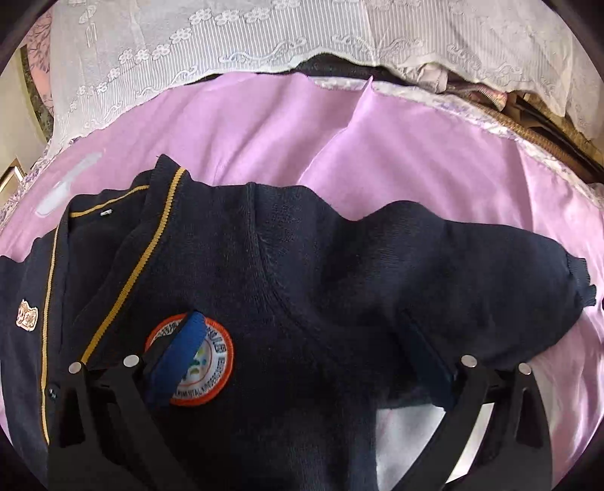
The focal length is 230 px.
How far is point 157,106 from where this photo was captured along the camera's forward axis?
0.971ft

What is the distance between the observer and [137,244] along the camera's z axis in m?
0.116

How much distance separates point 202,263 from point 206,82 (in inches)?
16.22

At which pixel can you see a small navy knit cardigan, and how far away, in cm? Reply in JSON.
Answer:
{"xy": [310, 302], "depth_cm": 10.3}

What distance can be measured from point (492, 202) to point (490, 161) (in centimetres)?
7.4

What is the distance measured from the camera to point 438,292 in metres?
0.106

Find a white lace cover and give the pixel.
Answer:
[264,34]

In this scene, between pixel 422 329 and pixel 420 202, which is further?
pixel 420 202

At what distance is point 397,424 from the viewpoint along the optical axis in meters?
0.076

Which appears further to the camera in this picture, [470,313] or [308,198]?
[308,198]

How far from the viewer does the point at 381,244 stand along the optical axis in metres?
0.115

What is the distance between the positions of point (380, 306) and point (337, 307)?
0.020 meters

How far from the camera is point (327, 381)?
8.1cm

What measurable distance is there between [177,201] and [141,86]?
1.635 ft

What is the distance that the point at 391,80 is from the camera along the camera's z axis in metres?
0.344

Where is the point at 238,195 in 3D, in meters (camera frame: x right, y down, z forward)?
(-0.039, -0.033, 0.141)

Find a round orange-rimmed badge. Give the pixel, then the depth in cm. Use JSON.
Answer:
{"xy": [211, 362], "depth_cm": 8.6}

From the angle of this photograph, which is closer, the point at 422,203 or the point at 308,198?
the point at 308,198

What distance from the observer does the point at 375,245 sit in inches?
4.56

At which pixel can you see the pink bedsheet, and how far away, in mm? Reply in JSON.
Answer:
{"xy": [302, 132], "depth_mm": 215}

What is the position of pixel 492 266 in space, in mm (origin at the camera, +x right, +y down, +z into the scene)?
(127, 13, 114)
